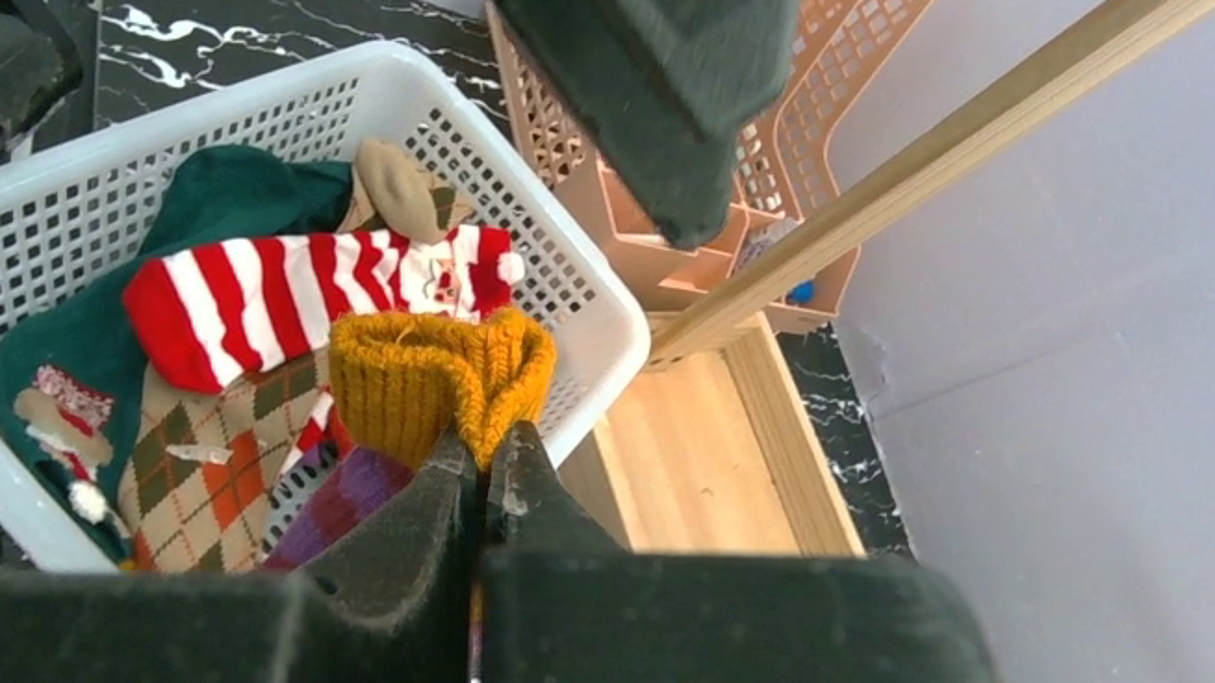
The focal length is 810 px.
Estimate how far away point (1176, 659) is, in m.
0.60
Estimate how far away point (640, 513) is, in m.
0.58
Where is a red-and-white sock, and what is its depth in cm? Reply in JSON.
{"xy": [238, 303], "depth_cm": 41.5}
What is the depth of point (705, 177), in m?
0.17
